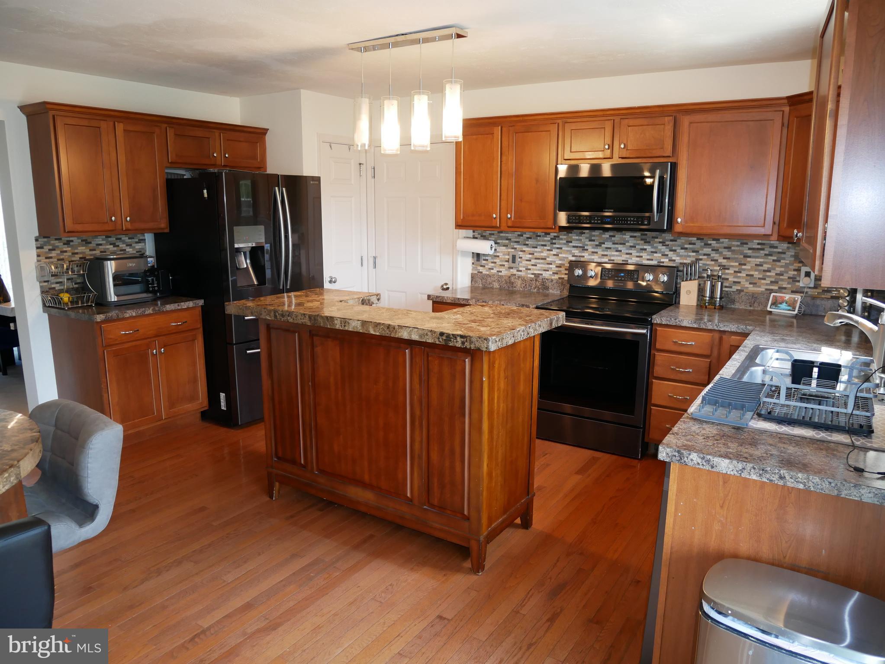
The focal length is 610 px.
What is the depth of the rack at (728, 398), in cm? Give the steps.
Endpoints: (692, 416), (764, 385)
Actual size ≈ 26.4 cm
Size in pixels = √((764 − 692)² + (416 − 385)²) = 78 px
Depth = focal length × actual size / size in pixels = 610 × 26.4 / 78 = 206.5 cm
